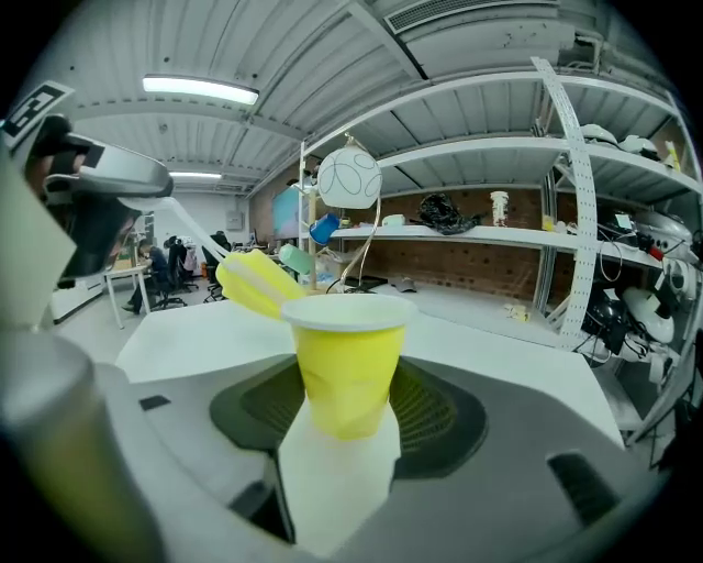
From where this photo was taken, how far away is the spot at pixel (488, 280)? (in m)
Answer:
~1.081 m
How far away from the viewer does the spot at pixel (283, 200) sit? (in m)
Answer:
~2.242 m
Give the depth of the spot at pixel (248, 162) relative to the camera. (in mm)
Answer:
~3191 mm
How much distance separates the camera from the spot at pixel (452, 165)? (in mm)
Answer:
~812 mm
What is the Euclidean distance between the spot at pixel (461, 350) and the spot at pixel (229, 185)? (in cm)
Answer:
~613.1 cm
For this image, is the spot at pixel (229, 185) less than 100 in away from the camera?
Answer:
no
